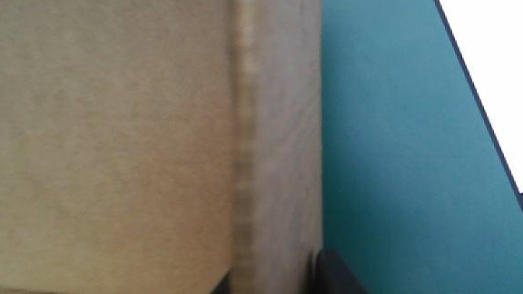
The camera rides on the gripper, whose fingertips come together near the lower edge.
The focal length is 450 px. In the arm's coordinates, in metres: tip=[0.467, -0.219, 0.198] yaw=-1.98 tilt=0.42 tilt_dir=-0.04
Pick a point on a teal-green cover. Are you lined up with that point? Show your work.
Teal-green cover: pixel (425, 220)
Spot straight below the gripper: (320, 230)
Error right in the picture ~ 0.055 m
Error up in the picture ~ 0.007 m
Picture right, in the arm's axes = (cos(yaw), sin(yaw)) = (cos(-1.98), sin(-1.98)) = (-0.398, -0.917)
Picture up, in the arm's axes = (-sin(yaw), cos(yaw)) = (0.917, -0.398)
Move = error right * picture right + error up * picture up = 0.055 * (-0.398, -0.917) + 0.007 * (0.917, -0.398) = (-0.015, -0.053) m
Goal = tip + move = (0.467, -0.219) + (-0.015, -0.053) = (0.452, -0.272) m
Length of the move = sqrt((-0.015)**2 + (-0.053)**2) = 0.055 m
Lined up (within 0.02 m)? 0.055 >= 0.02, so no
